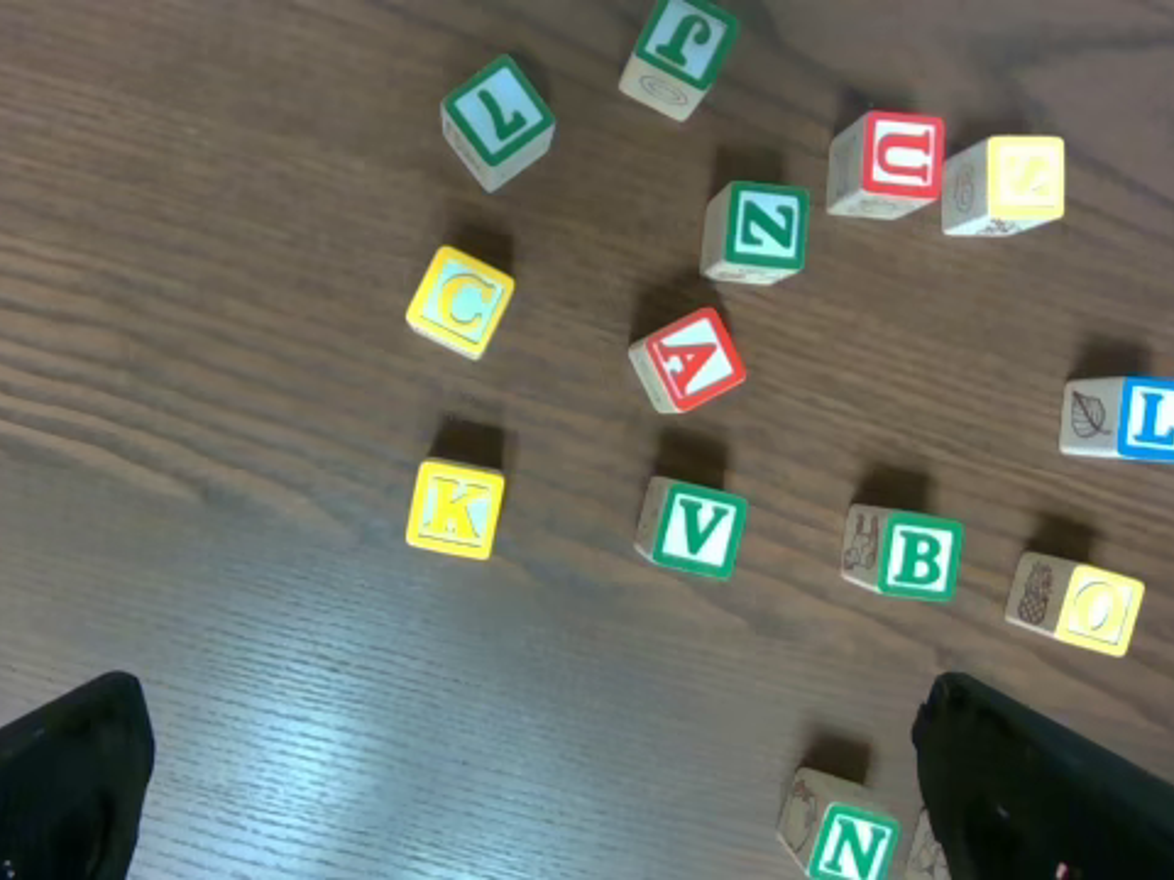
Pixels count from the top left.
(1) So how far away from us is the small wooden cube near (497, 118) in this picture? (in meters) Tell me briefly.
Solution: Around 0.275 m.
(2) How far apart are the small wooden cube near (497, 118) and the yellow block near (1104, 595) in real space, point to point? (in meters) Tell me briefly.
Solution: About 0.284 m, straight-line.
(3) What gripper opening do I need for the yellow cube near (463, 292)? (in meters) Tell me briefly.
Solution: Looks like 0.029 m.
(4) Let me know the depth of the yellow cube near (463, 292). (in meters) Tell me briefly.
Solution: Looks like 0.276 m.
